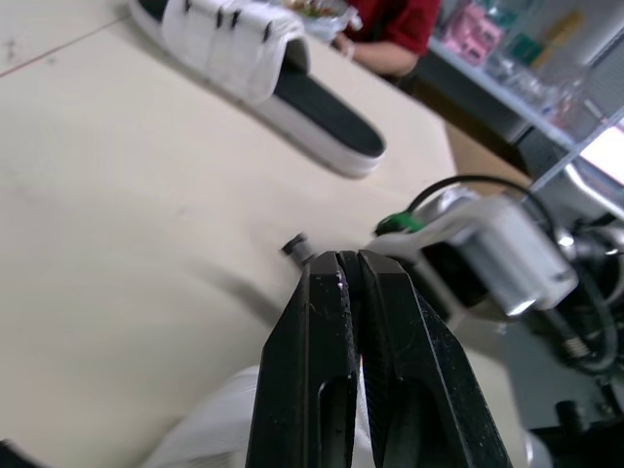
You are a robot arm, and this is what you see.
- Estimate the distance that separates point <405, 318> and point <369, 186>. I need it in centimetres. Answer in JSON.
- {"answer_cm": 30.6}
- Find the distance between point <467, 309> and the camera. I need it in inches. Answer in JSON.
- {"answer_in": 6.5}
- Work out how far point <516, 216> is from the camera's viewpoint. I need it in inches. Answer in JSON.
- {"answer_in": 5.7}
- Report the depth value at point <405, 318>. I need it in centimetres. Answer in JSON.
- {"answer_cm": 6.8}
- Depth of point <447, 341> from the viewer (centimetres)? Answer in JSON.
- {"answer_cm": 6.7}
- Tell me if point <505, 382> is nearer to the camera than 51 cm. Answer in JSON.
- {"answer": true}
